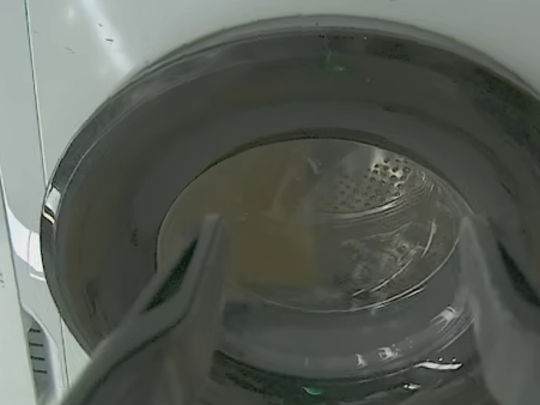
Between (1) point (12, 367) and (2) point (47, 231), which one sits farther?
(1) point (12, 367)

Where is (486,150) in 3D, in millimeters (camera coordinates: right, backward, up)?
(158, -421, 38)

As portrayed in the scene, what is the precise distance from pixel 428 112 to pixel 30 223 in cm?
35.7

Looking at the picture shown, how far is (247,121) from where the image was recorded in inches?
16.96

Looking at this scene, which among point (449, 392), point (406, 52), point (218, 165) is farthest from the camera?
point (449, 392)

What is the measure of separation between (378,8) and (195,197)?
23.3 centimetres

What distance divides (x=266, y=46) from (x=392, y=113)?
0.101 m

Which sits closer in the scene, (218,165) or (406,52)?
(406,52)

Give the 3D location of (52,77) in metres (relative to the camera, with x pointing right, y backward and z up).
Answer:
(-0.161, -0.458, 0.093)

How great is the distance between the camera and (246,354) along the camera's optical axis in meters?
0.646

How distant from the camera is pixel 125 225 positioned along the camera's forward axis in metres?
0.505

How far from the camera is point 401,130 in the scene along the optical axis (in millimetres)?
425

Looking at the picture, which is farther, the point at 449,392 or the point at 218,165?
the point at 449,392

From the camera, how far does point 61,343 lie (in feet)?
2.065

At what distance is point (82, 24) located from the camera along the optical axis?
0.430m

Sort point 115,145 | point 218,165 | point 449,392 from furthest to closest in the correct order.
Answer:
point 449,392 → point 218,165 → point 115,145

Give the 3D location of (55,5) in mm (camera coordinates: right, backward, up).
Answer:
(-147, -425, 136)

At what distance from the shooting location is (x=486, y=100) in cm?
38.9

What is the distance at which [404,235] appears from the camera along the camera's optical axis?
1.886ft

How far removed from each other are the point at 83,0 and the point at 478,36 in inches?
10.77

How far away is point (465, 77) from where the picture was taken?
0.380m

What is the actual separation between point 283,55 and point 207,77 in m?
0.052

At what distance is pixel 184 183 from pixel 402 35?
0.210 meters
